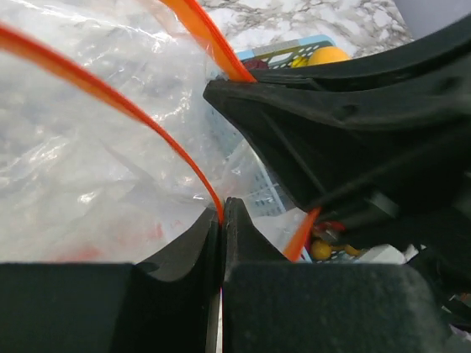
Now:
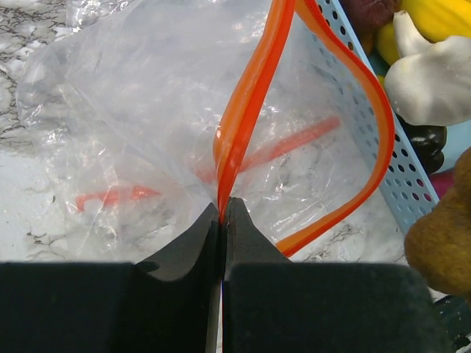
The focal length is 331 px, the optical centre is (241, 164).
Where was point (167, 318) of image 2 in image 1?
on the gripper
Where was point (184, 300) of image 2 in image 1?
on the gripper
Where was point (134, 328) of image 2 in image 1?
on the gripper
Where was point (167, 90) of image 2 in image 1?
[94, 159]
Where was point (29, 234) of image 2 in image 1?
out of view
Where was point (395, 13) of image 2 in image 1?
hidden
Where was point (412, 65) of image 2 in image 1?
hidden
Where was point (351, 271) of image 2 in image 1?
on the gripper
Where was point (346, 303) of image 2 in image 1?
on the gripper
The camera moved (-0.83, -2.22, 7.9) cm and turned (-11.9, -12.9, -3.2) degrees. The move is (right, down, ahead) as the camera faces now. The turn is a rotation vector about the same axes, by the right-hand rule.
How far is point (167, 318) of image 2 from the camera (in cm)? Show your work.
Same point in image 1: it moves with the camera, so can't triangulate
Depth ~ 4.8 cm
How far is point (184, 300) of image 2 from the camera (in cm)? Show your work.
Same point in image 1: it moves with the camera, so can't triangulate
Depth ~ 4.6 cm
